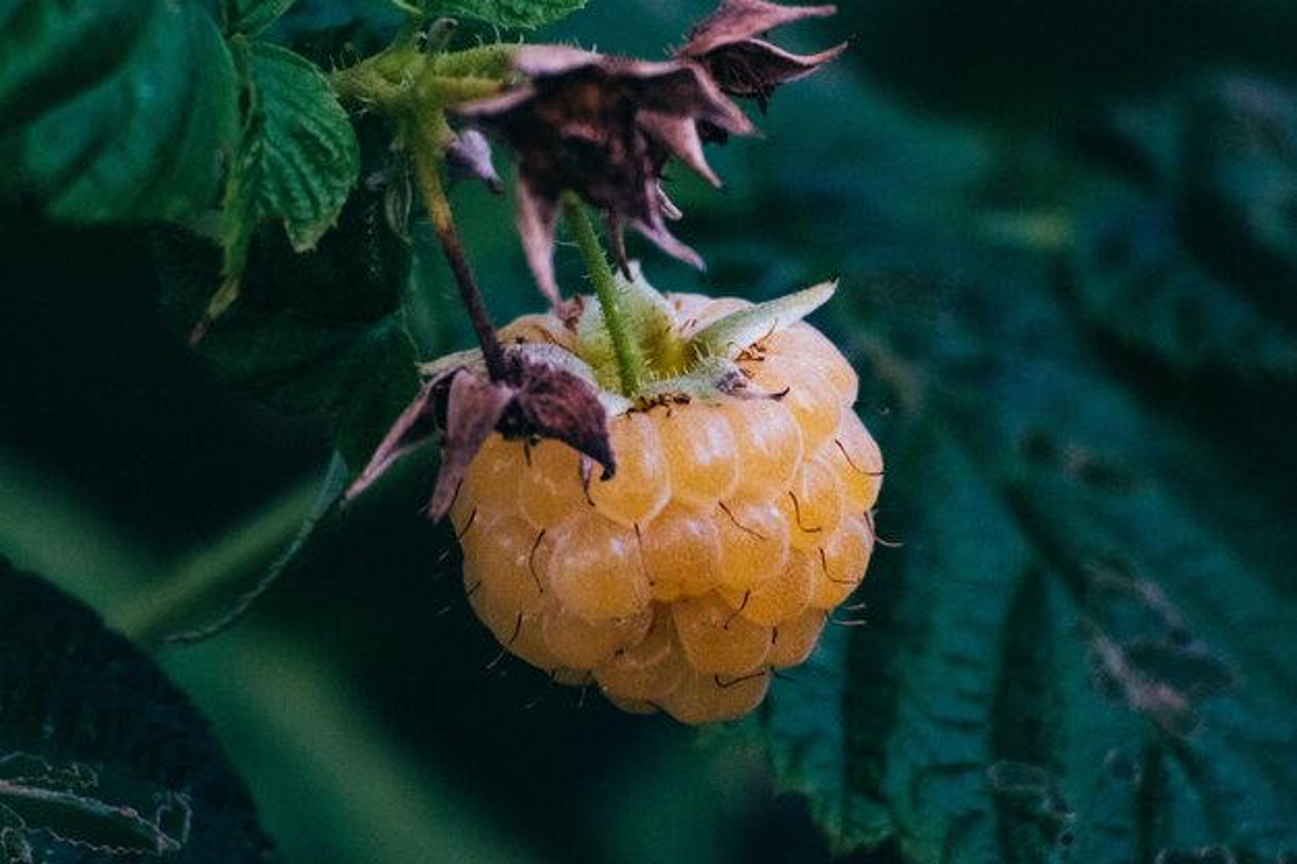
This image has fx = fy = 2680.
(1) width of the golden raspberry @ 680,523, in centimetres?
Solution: 2.0
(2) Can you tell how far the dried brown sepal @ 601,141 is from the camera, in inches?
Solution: 4.2
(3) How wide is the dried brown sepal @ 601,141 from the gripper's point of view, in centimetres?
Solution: 1.1
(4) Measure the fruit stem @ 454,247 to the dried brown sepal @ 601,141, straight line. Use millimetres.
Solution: 10
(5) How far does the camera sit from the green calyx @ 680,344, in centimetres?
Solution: 12.8
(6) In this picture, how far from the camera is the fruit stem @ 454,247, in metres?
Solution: 0.114
